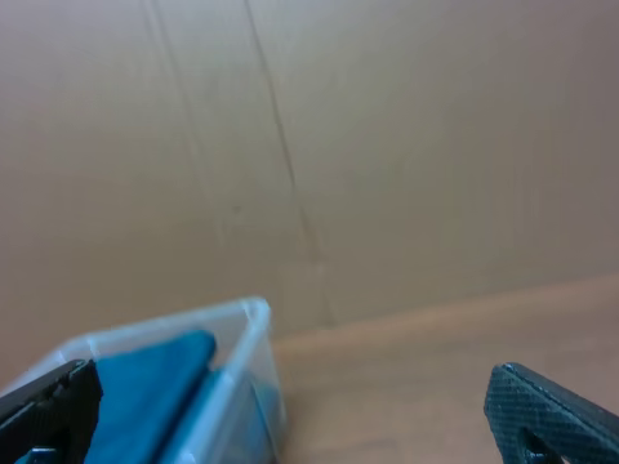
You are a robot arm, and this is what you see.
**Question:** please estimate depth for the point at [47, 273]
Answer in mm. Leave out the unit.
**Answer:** 722

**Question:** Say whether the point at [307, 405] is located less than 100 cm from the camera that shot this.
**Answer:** yes

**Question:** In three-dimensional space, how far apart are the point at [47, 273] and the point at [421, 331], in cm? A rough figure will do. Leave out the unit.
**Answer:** 64

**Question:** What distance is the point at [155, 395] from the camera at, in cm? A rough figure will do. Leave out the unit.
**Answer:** 35

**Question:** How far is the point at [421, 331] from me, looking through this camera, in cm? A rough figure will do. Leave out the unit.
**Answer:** 58

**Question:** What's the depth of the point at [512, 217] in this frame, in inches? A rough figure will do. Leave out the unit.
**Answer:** 23

